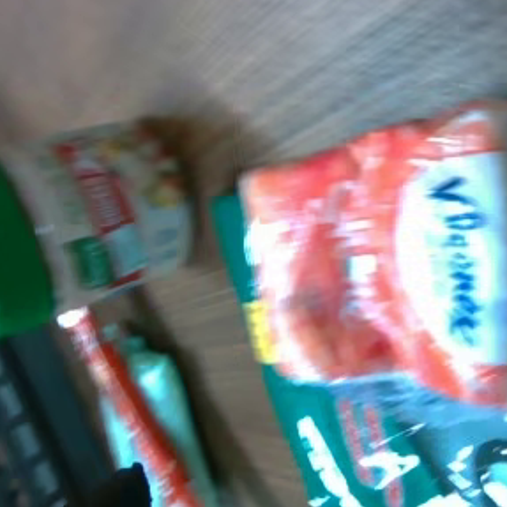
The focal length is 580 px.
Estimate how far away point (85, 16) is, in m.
0.247
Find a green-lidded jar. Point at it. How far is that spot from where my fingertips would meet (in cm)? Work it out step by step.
Where the fingertips would meet: pixel (339, 496), depth ~ 9.5 cm
Green-lidded jar: pixel (50, 218), depth ~ 19.9 cm
Ahead = object depth - fingertip depth = 19.9 - 9.5 = 10.4 cm
Right of the fingertips ~ -10.1 cm
Down from the fingertips ~ -5.9 cm
Total distance = sqrt(ahead**2 + right**2 + down**2) = sqrt(10.4**2 + (-10.1)**2 + (-5.9)**2) = 15.7 cm
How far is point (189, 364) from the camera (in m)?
0.298
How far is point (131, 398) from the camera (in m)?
0.289
